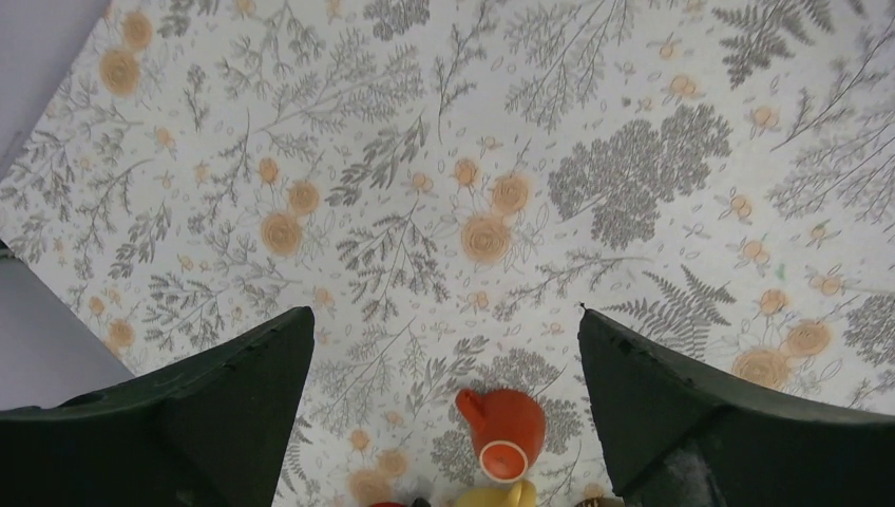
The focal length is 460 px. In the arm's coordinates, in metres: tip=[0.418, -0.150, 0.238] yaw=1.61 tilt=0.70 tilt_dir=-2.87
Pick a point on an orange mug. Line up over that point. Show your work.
Orange mug: pixel (505, 417)
Where the gripper would land: (500, 229)
Gap right in the picture ≈ 0.010 m
Gap up in the picture ≈ -0.149 m
Picture right, in the arm's axes = (cos(yaw), sin(yaw)) = (cos(1.61), sin(1.61)) = (-0.039, 0.999)
Picture up, in the arm's axes = (-sin(yaw), cos(yaw)) = (-0.999, -0.039)
Move = gap right × picture right + gap up × picture up = 0.010 × (-0.039, 0.999) + (-0.149) × (-0.999, -0.039) = (0.148, 0.016) m
New position = tip + move = (0.418, -0.150) + (0.148, 0.016) = (0.566, -0.134) m
Length of the move = √(0.148² + 0.016²) = 0.149 m
Lined up to begin with (within 0.02 m)? 0.149 ≥ 0.02, so no
